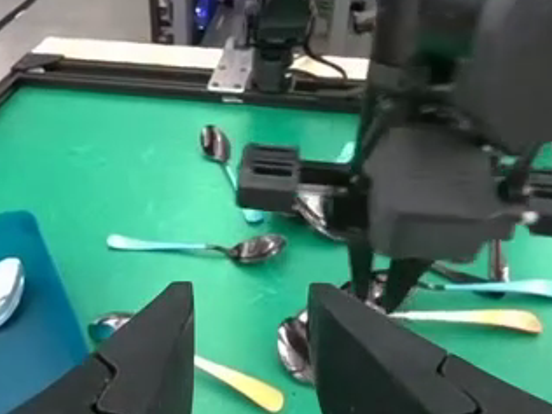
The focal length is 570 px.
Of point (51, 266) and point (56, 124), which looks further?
point (56, 124)

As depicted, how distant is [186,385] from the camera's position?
3.45 inches

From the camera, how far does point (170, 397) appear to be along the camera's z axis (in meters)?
0.072

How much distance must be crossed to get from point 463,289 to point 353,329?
45.7 cm

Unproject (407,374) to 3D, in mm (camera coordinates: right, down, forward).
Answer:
(16, 21, 72)

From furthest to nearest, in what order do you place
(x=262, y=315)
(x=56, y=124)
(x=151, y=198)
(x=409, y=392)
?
(x=56, y=124) → (x=151, y=198) → (x=262, y=315) → (x=409, y=392)

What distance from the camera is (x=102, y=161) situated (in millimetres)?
641

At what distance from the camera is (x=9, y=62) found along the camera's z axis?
2.625m

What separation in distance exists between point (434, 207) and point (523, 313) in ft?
0.972

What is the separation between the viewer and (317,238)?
561mm

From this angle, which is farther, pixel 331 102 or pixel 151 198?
pixel 331 102

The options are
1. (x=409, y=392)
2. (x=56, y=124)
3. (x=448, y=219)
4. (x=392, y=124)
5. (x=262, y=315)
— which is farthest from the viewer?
(x=56, y=124)

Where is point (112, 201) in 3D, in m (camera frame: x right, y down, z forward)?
(-0.175, -0.006, 0.587)

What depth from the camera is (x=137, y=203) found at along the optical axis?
0.587m

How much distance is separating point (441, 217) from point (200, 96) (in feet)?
1.874

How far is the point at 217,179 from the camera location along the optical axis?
63.0cm

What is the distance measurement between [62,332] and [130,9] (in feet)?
10.202

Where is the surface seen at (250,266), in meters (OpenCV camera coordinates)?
(-0.025, 0.055, 0.525)

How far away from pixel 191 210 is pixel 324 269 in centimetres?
15.1

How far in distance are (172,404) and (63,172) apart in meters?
0.596

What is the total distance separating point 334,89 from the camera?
0.790 meters

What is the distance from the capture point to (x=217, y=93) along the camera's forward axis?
0.765 meters

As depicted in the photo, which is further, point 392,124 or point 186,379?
point 392,124
